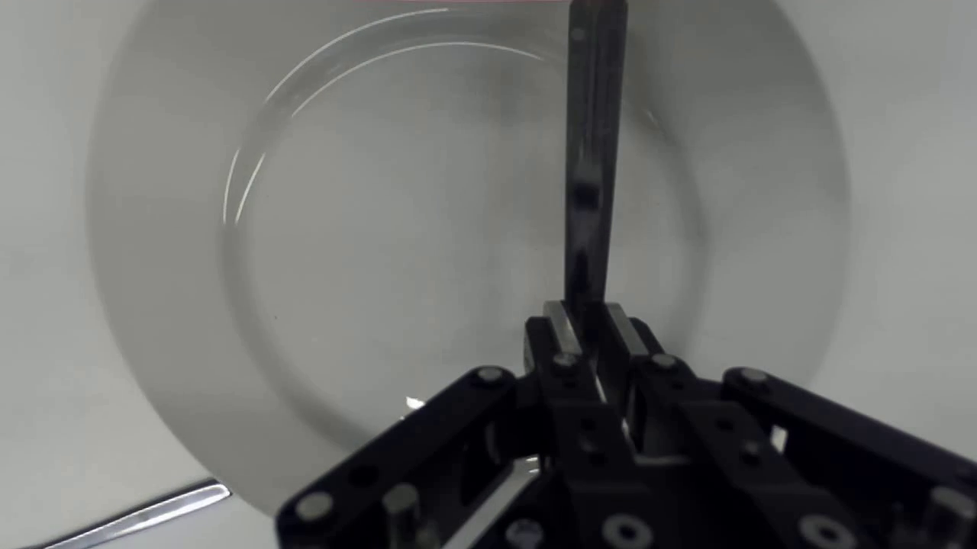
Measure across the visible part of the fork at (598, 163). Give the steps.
Real size ≈ 1.4 cm
Edge pixels: (566, 162), (616, 164)
Size in the image = √((616 - 566)² + (164 - 162)²) = 50 px
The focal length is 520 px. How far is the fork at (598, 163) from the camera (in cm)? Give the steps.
Depth = focal length × real size / size in the image = 520 × 1.4 / 50 = 14.6 cm
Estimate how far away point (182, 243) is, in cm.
19.2
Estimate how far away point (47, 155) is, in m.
0.199
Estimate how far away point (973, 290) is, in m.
0.197
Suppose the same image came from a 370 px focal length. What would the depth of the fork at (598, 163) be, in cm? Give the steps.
Depth = focal length × real size / size in the image = 370 × 1.4 / 50 = 10.4 cm
